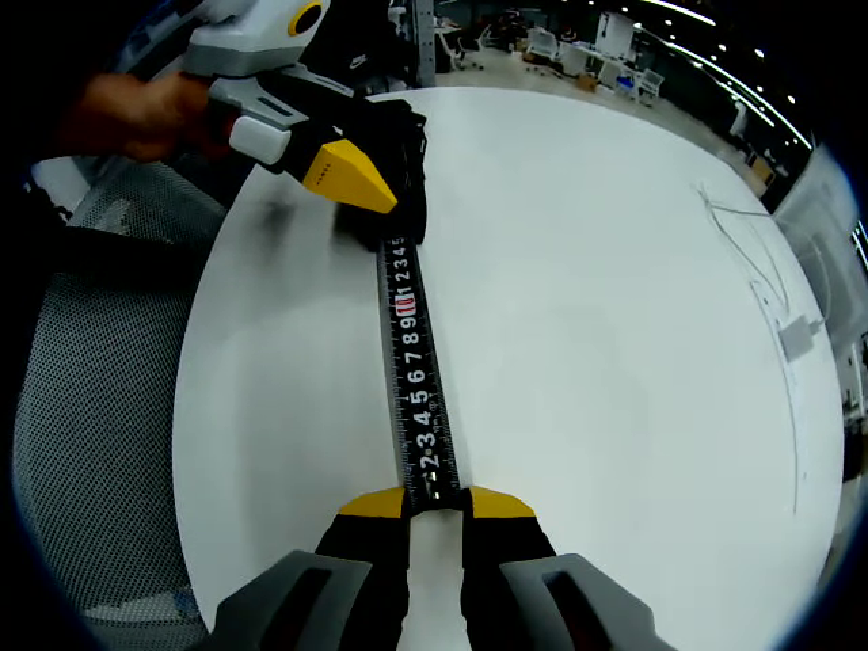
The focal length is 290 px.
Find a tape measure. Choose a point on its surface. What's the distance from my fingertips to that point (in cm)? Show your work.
Where the fingertips would meet: at (446, 476), depth ≈ 12.5 cm
Tape measure: at (421, 421), depth ≈ 11.8 cm
Forward = object depth - fingertip depth = 11.8 - 12.5 = -0.7 cm
Right of the fingertips ≈ -1.1 cm
Down from the fingertips ≈ -3.0 cm
Total distance = √(forward² + right² + down²) = √((-0.7)² + (-1.1)² + (-3.0)²) = 3.3 cm
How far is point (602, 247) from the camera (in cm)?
18.3
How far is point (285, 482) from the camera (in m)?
0.128
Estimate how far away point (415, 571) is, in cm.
11.0
